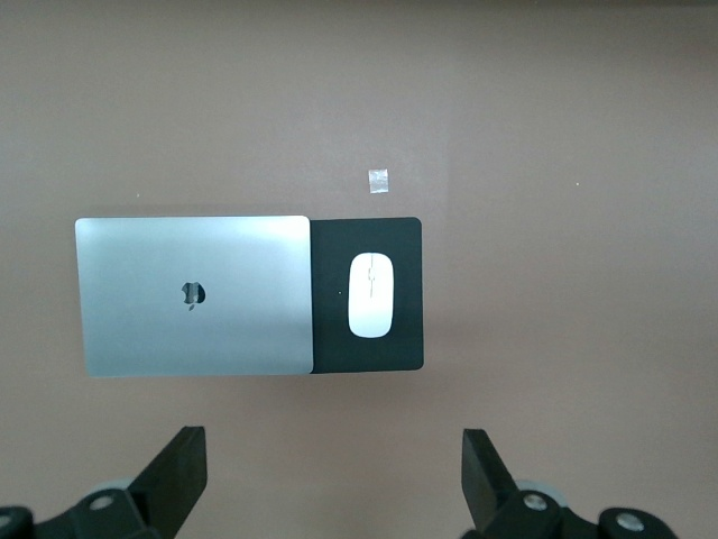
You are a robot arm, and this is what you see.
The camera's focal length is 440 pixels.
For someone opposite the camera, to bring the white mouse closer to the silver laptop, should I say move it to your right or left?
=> right
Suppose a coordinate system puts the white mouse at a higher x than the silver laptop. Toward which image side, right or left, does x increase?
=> right
